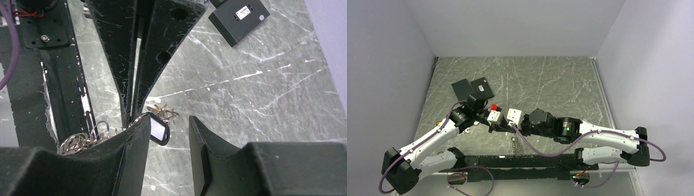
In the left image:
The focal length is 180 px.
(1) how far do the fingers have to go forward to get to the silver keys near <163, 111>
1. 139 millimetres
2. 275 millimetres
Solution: 1. 139 millimetres
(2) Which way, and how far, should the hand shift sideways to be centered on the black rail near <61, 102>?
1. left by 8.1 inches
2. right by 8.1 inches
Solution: 1. left by 8.1 inches
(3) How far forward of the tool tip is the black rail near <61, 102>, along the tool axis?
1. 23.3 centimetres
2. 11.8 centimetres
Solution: 2. 11.8 centimetres
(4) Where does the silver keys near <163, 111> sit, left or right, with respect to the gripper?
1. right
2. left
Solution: 2. left
